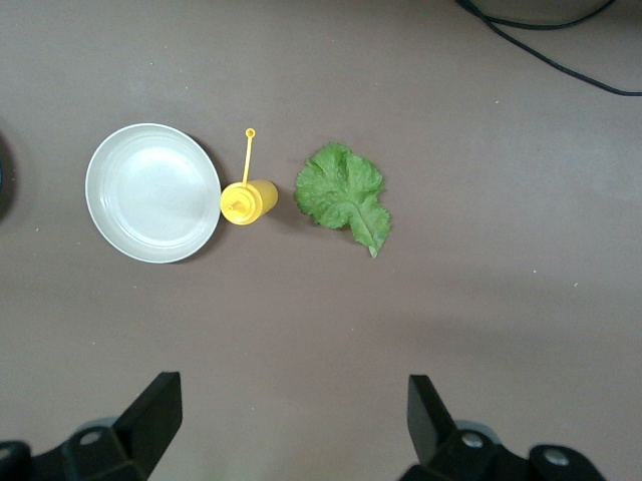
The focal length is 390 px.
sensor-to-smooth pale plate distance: 22.3 inches
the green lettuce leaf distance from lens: 21.6 inches
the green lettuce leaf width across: 5.6 inches
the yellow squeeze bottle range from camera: 16.4 inches
